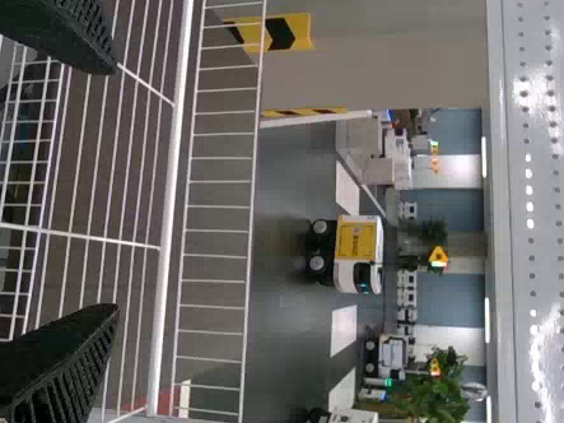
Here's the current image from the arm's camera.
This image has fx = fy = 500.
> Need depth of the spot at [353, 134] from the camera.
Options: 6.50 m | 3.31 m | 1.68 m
6.50 m
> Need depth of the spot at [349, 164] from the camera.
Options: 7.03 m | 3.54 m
7.03 m
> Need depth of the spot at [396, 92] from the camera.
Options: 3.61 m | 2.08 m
2.08 m
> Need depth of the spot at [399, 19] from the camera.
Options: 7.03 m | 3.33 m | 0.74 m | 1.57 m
1.57 m
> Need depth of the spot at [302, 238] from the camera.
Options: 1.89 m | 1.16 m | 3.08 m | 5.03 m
5.03 m
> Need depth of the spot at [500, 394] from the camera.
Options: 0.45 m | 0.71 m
0.45 m
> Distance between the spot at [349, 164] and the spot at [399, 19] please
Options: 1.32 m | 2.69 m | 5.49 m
5.49 m
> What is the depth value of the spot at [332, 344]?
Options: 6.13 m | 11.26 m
6.13 m
